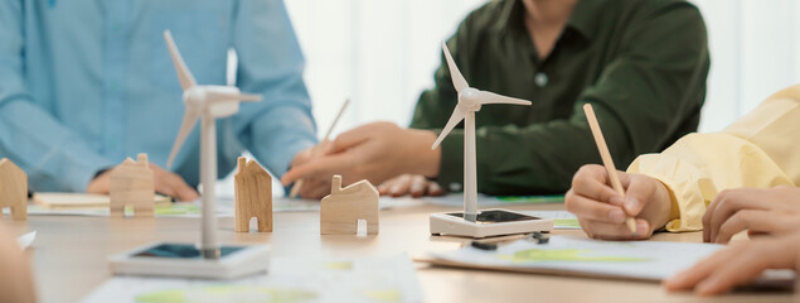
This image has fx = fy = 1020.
[request] Looking at the picture, what's the actual width of the wooden pencil at (606,159)?
[reply] 0.8 cm
[request] How long is it, the wooden house block at (252,196)?
1. 16.0 cm 2. 7.7 cm 3. 33.3 cm 4. 3.7 cm
[reply] 2. 7.7 cm
[request] Let's figure out how wide the wooden house block at (252,196) is.
1. 2.0 cm 2. 3.8 cm 3. 7.1 cm 4. 1.1 cm
[reply] 2. 3.8 cm
[request] For this photo, is the wind turbine model at (208,248) or the wooden house block at (252,196) closer to the camera?
1. the wind turbine model 2. the wooden house block
[reply] 1. the wind turbine model
[request] Tell me if the wind turbine model at (208,248) would slide into a 7 cm opening without touching the sides.
1. Yes 2. No
[reply] 2. No
[request] The wind turbine model at (208,248), length end to end?
1. 11.6 cm 2. 20.1 cm
[reply] 2. 20.1 cm
